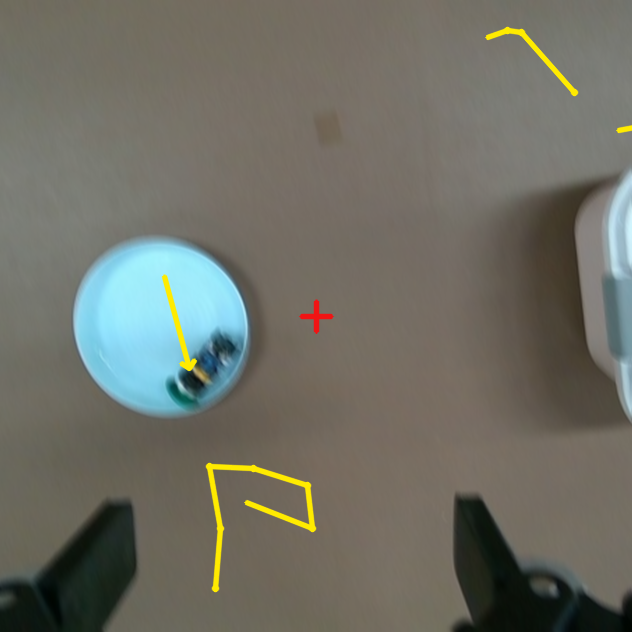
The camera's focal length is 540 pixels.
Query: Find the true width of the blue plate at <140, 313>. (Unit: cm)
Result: approx. 18.8 centimetres
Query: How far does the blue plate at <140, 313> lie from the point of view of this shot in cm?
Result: approx. 57.7 centimetres
